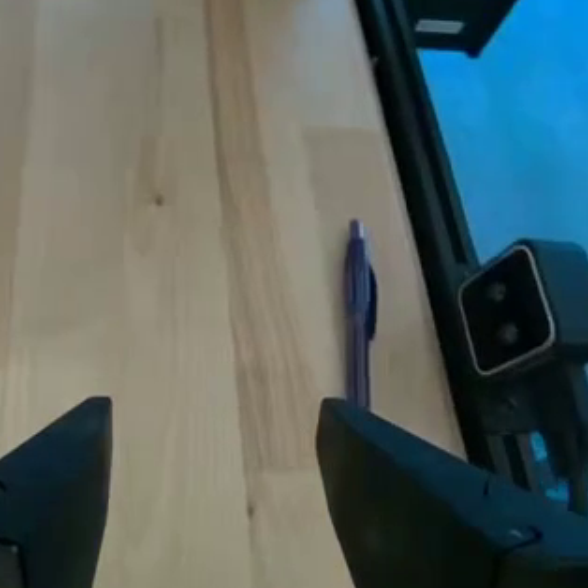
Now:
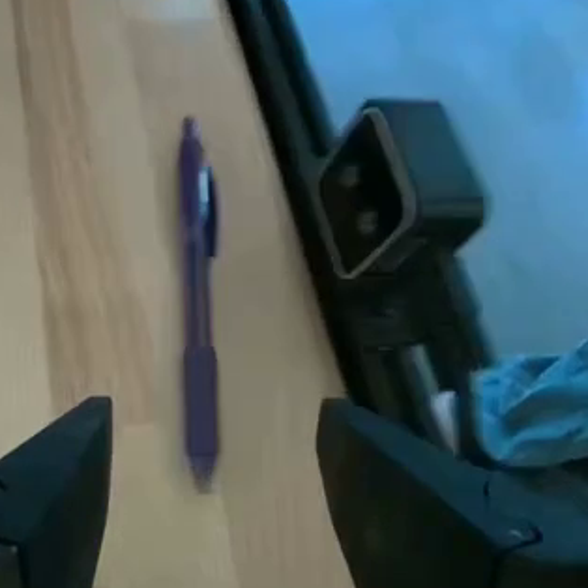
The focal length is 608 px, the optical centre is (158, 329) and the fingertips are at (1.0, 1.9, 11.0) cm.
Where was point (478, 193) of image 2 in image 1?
out of view
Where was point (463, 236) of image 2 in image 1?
out of view
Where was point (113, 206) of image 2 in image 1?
[291, 290]
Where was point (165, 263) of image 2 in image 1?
[332, 340]
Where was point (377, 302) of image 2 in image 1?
[500, 389]
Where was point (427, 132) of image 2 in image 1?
[573, 274]
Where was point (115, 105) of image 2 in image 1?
[294, 204]
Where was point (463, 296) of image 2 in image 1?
[587, 407]
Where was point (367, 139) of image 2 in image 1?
[518, 270]
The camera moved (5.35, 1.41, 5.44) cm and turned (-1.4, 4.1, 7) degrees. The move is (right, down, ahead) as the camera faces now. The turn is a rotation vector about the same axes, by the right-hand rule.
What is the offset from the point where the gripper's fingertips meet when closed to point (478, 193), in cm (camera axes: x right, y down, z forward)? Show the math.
In image 1: out of view, so can't triangulate
Estimated depth ≈ 17.3 cm
Right of the camera = (x - centre x) × depth / focal length = (478 - 158) × 17.3 / 608 = 9.1 cm
Down from the camera = (y - centre y) × depth / focal length = (193 - 329) × 17.3 / 608 = -3.9 cm
Offset = (right, down, depth) - fingertips = (9.1, -3.9, 17.3) - (1.0, 1.9, 11.0) = (8.1, -5.8, 6.3) cm
Between the fingers? no
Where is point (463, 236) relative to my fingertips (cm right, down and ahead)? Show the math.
In image 1: out of view, so can't triangulate
Estimated depth ≈ 17.5 cm
Right of the camera = (x - centre x) × depth / focal length = (463 - 158) × 17.5 / 608 = 8.8 cm
Down from the camera = (y - centre y) × depth / focal length = (236 - 329) × 17.5 / 608 = -2.7 cm
Offset = (right, down, depth) - fingertips = (8.8, -2.7, 17.5) - (1.0, 1.9, 11.0) = (7.8, -4.6, 6.5) cm
Between the fingers? no
